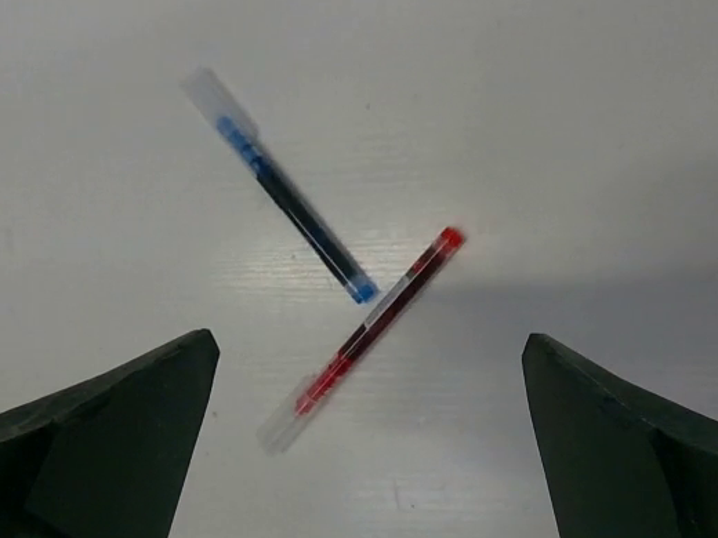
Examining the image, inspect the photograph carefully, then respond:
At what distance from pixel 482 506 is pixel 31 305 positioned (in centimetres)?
27.6

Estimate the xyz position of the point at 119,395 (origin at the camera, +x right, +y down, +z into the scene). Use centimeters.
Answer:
(-4.4, 2.3, 10.1)

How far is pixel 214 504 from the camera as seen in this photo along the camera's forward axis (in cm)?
28.7

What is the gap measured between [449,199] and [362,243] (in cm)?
4.6

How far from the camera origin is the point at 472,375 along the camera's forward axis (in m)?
0.242

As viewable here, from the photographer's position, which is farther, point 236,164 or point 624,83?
point 236,164

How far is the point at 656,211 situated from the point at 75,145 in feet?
0.986

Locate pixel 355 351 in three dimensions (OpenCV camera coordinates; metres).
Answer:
(-0.001, 0.039, 0.260)

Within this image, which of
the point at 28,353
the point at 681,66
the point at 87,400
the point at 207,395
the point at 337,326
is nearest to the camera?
the point at 87,400

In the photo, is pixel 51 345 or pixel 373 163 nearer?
pixel 373 163

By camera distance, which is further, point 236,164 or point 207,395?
point 236,164

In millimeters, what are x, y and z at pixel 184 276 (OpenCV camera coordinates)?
(-92, 4, 290)

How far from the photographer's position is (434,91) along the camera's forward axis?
0.803ft

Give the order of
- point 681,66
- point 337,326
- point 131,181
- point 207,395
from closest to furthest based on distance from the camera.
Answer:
1. point 207,395
2. point 681,66
3. point 337,326
4. point 131,181

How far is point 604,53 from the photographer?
221 mm

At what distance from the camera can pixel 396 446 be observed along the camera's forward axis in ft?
0.833

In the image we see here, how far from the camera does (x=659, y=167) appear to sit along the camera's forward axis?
215 millimetres

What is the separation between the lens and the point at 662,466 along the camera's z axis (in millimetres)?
71

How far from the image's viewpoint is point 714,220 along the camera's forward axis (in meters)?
0.209

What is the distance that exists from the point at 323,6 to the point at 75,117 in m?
0.156

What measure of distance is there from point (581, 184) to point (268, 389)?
0.582 feet

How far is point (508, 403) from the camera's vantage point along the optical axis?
23.7cm

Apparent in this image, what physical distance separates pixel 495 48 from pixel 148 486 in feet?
0.703
